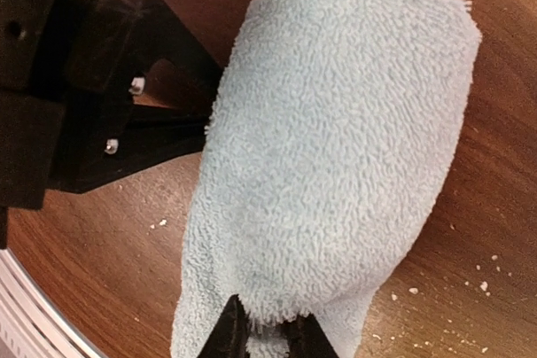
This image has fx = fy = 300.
Prompt: How far do the fingertips need to slide left or right to match up with the greyish-white towel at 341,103, in centimetres?
Response: Centering the tool tip on the greyish-white towel calls for a sideways translation of 2.2 cm to the right.

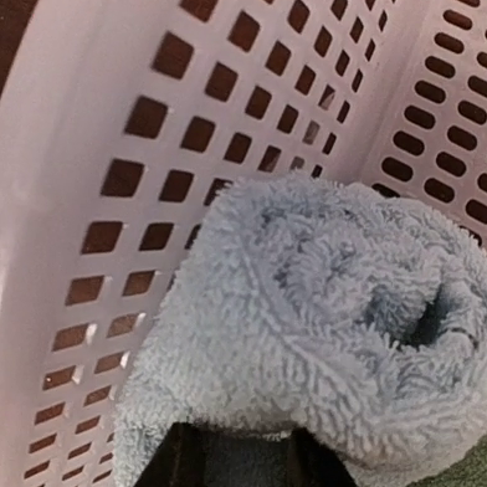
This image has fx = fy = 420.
Prompt: How far do the fingertips need to slide left or right to match up with the light blue towel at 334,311, in centimetres?
Response: Centering the tool tip on the light blue towel calls for a sideways translation of 1.6 cm to the right.

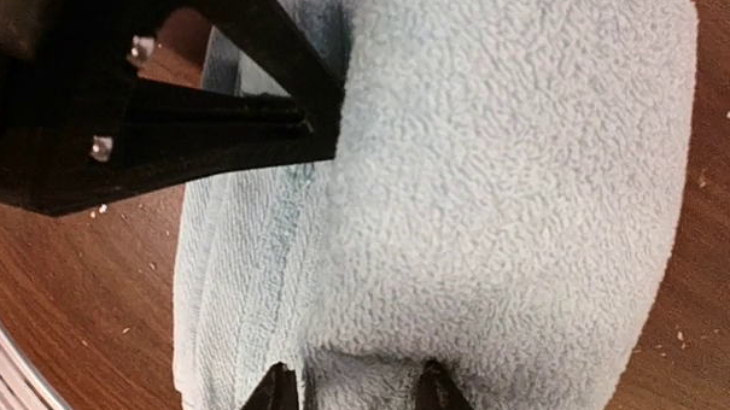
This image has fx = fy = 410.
Prompt: How far do the fingertips need to slide left or right to match up with the greyish-white towel at 486,230, in centimetres?
Response: Centering the tool tip on the greyish-white towel at 486,230 calls for a sideways translation of 2.8 cm to the right.

